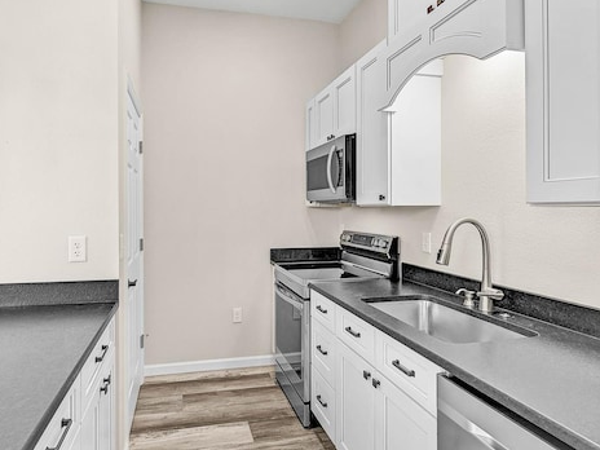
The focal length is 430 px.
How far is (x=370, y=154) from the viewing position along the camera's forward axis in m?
2.48

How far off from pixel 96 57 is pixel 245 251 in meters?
2.03

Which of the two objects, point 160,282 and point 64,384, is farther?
point 160,282

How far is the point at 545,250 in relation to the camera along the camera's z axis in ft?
5.76

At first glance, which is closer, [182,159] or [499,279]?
[499,279]

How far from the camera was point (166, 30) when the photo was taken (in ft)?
10.9

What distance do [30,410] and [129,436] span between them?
1860mm

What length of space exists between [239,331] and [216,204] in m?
1.07

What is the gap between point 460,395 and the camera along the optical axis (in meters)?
1.28

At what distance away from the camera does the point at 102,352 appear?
5.45ft

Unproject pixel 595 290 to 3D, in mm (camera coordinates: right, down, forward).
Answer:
(1000, 220, 1554)

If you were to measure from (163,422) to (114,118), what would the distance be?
6.26 feet

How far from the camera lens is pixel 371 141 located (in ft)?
8.04

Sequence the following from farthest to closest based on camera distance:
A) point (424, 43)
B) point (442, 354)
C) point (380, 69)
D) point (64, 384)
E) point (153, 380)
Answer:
point (153, 380), point (380, 69), point (424, 43), point (442, 354), point (64, 384)

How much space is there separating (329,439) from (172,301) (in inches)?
62.4

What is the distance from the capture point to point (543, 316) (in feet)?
5.76

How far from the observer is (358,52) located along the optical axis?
11.1 ft

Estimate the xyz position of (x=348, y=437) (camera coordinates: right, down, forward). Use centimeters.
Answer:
(22, 101, 212)

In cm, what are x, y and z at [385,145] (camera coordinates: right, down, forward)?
(45, -42, 230)

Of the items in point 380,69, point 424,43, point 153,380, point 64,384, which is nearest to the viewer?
point 64,384

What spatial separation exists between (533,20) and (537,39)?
6 cm

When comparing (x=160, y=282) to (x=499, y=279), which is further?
(x=160, y=282)

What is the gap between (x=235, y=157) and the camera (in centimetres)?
353
